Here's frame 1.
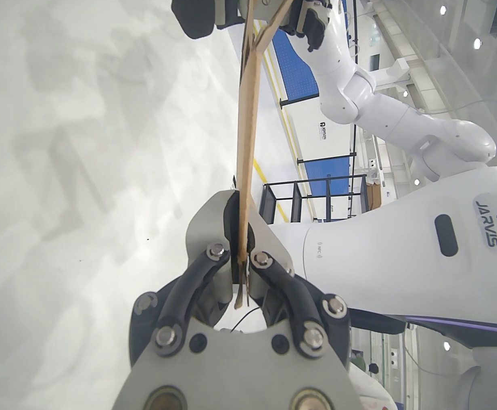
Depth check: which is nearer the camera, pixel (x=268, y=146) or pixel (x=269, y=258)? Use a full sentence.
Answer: Between pixel (x=268, y=146) and pixel (x=269, y=258), the one closer to the camera is pixel (x=269, y=258).
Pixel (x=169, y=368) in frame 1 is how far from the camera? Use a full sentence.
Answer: The distance between the lens and pixel (x=169, y=368) in frame 1 is 4.9 centimetres.
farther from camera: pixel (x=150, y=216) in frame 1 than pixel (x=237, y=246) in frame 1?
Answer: Yes.
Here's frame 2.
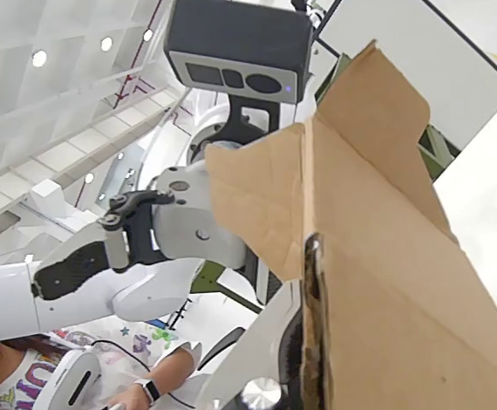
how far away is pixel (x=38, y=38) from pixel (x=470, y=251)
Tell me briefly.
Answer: The 3D distance between pixel (x=470, y=251) and pixel (x=38, y=38) comes to 627.1 centimetres.
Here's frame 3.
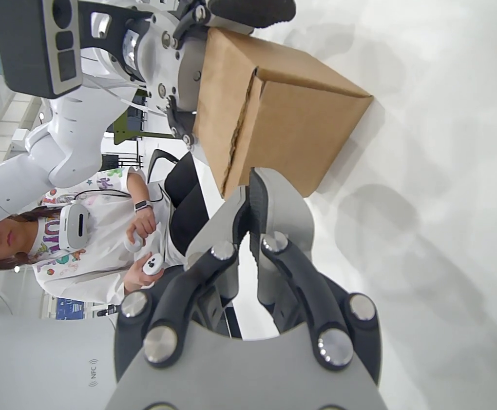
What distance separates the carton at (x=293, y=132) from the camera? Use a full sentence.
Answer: The carton at (x=293, y=132) has a depth from the camera of 13.0 centimetres.
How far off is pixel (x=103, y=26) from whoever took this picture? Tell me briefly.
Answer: The depth of pixel (x=103, y=26) is 17.4 centimetres.
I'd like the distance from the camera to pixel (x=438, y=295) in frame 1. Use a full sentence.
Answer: Along the camera's viewing axis, pixel (x=438, y=295) in frame 1 is 27.9 centimetres out.
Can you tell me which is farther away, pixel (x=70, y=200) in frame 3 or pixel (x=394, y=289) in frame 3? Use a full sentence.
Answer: Out of pixel (x=70, y=200) in frame 3 and pixel (x=394, y=289) in frame 3, the one further from the camera is pixel (x=70, y=200) in frame 3.
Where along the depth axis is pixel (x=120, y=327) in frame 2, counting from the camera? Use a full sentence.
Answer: The range from the camera to pixel (x=120, y=327) in frame 2 is 99.2 centimetres.
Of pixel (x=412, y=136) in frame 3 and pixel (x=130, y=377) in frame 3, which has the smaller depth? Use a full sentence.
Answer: Depth-wise, of pixel (x=412, y=136) in frame 3 and pixel (x=130, y=377) in frame 3, the nearer is pixel (x=130, y=377) in frame 3.
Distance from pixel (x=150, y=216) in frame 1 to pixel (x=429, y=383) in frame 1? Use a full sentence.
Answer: Pixel (x=150, y=216) in frame 1 lies at a distance from pixel (x=429, y=383) in frame 1 of about 645.4 centimetres.
